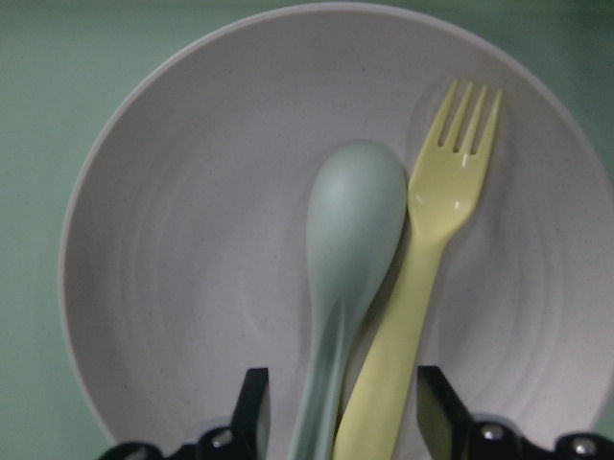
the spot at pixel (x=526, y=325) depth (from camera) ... 16.8 centimetres.
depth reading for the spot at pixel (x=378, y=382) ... 16.8 centimetres.
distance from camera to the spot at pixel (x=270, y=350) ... 18.2 centimetres.
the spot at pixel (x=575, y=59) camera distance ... 16.5 centimetres.
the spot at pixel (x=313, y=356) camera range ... 17.3 centimetres.
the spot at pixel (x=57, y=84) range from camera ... 18.7 centimetres.
